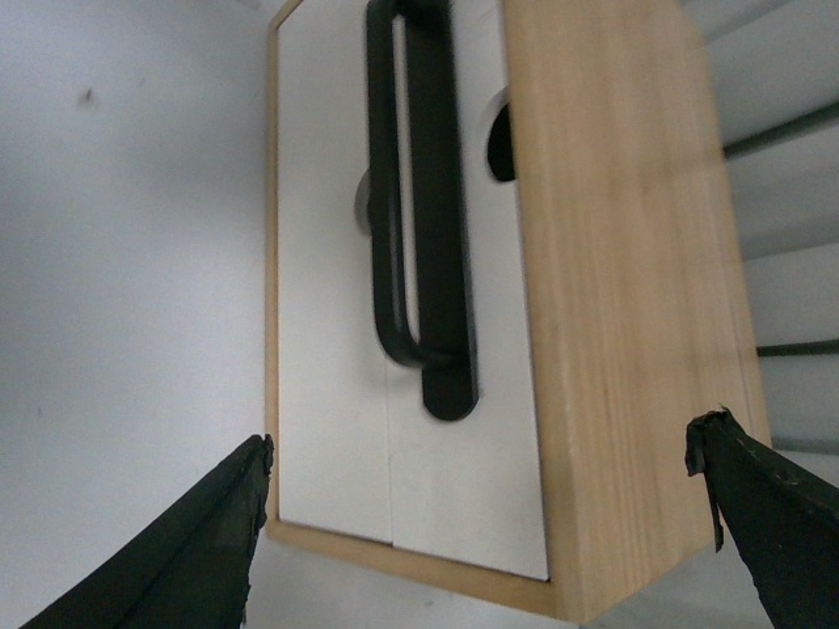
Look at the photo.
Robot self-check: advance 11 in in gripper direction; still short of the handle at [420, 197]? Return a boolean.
False
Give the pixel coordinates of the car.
Not in the image.
